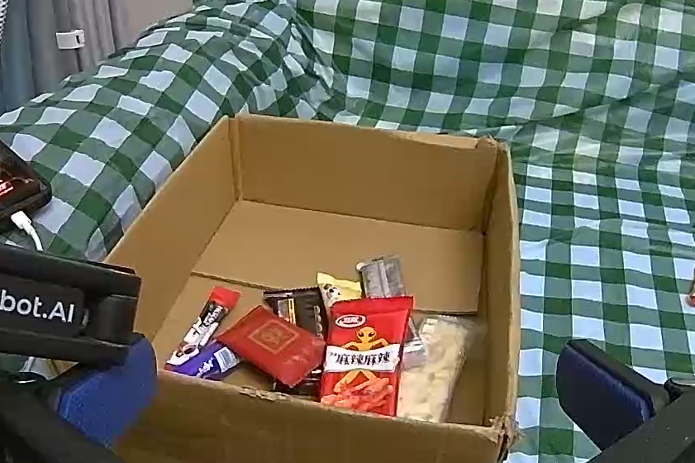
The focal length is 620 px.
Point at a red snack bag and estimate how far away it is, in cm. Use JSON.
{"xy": [368, 329], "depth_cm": 44.6}
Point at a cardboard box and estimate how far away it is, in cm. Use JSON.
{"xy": [272, 202], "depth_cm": 65.1}
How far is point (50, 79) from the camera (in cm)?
95.9
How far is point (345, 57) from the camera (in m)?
0.861
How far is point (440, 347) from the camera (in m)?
0.444
